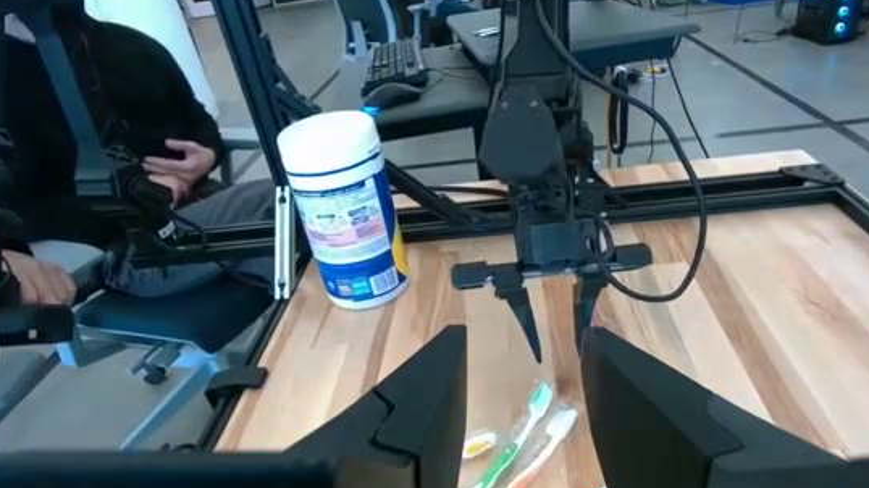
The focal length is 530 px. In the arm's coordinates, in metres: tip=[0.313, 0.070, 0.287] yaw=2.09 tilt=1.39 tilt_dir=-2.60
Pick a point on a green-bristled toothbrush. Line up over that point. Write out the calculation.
Green-bristled toothbrush: pixel (541, 398)
Going straight down, the gripper lands: below the image
Offset right in the image ≈ 0.014 m
Offset up in the image ≈ 0.265 m
Image right, in the arm's axes = (cos(yaw), sin(yaw)) = (cos(2.09), sin(2.09)) = (-0.496, 0.868)
Image up, in the arm's axes = (-sin(yaw), cos(yaw)) = (-0.868, -0.496)
Move = offset right × image right + offset up × image up = 0.014 × (-0.496, 0.868) + 0.265 × (-0.868, -0.496) = (-0.237, -0.119) m
Target = tip + move = (0.313, 0.070) + (-0.237, -0.119) = (0.076, -0.049) m
Length of the move = √((-0.237)² + (-0.119)²) = 0.265 m
Lined up already (within 0.02 m)? 0.265 ≥ 0.02, so no
